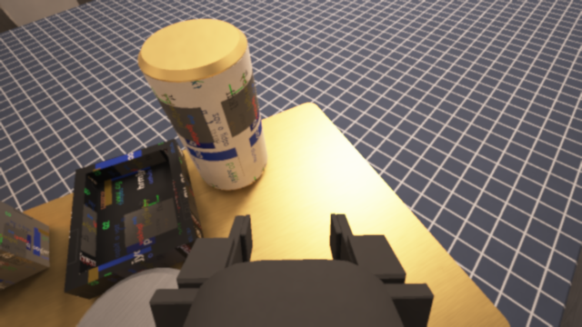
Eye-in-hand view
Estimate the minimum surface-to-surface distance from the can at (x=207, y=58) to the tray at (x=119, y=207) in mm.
About 10 millimeters.
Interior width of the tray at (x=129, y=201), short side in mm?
About 68 millimeters.
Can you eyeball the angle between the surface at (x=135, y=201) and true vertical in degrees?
About 90°.
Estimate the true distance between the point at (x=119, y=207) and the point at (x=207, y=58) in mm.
About 156 millimeters.
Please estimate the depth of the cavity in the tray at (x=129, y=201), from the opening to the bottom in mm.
About 16 millimeters.
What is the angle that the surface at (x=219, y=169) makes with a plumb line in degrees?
About 0°.
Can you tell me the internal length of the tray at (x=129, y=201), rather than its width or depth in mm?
About 89 millimeters.
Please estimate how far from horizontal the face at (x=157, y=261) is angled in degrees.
About 89°.
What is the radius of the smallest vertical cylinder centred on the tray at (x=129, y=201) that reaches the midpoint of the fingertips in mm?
About 137 millimeters.
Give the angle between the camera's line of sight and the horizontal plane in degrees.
About 53°.
